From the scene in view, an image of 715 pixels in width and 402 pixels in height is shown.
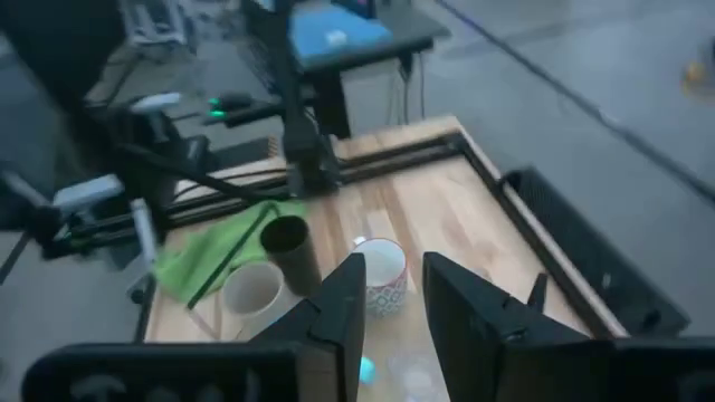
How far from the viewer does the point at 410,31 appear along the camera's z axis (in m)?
1.091

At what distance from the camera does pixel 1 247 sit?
90.47 inches

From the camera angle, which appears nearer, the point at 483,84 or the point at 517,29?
the point at 483,84

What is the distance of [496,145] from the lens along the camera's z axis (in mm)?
2262

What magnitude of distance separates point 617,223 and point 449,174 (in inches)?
53.83

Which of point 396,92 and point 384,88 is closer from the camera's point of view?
point 396,92

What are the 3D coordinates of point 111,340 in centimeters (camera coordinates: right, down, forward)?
(-115.6, 63.8, 167.3)

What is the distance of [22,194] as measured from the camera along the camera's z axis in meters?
0.745

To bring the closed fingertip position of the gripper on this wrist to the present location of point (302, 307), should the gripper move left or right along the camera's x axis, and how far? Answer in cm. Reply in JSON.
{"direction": "left", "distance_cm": 2.1}

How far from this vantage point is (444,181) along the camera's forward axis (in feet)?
2.691

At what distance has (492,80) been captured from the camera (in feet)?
9.267

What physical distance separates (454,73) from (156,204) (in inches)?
108.17

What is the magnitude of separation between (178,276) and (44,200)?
14.50 inches

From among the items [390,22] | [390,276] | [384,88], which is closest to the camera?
[390,276]

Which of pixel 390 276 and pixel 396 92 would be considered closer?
pixel 390 276

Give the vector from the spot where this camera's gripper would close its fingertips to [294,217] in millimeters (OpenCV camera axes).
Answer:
(-109, 3, 447)

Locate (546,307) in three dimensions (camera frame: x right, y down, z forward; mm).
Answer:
(302, 168, 579)

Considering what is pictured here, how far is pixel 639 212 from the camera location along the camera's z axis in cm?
174.8

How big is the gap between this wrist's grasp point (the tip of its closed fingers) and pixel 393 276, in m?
0.391

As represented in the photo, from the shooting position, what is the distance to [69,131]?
65.8 centimetres

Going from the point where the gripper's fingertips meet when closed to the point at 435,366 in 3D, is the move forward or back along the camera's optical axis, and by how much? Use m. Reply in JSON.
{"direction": "forward", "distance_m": 0.392}

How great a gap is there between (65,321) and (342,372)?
7.689ft

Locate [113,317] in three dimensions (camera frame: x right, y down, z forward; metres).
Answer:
(-1.207, 0.562, 1.763)

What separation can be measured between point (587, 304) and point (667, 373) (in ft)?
2.074

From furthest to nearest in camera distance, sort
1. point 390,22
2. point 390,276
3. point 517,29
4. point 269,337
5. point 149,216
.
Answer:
1. point 517,29
2. point 390,22
3. point 149,216
4. point 390,276
5. point 269,337

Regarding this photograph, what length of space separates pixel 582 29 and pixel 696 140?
5.485ft

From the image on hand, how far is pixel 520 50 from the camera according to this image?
3.094 m
